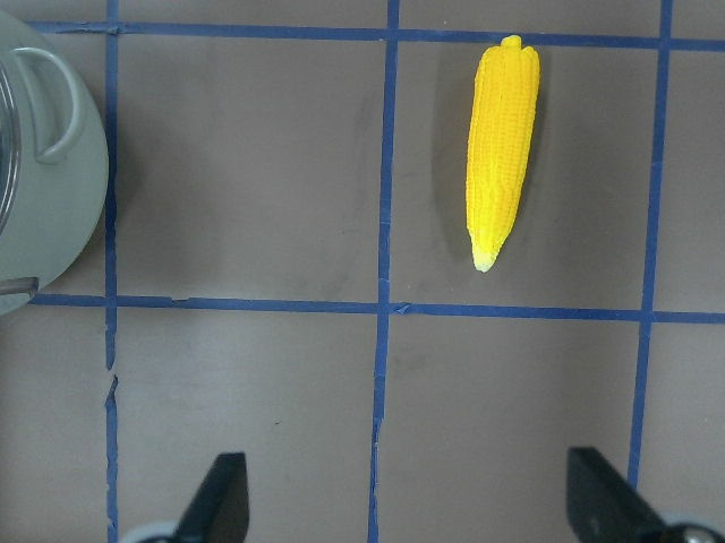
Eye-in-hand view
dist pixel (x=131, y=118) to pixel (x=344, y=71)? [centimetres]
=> 18.8
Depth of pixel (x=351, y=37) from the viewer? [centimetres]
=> 44.7
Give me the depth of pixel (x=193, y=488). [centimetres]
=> 48.3
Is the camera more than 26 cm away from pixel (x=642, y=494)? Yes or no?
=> Yes.
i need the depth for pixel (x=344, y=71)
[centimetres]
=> 44.9
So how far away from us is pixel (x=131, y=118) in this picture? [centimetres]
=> 45.3
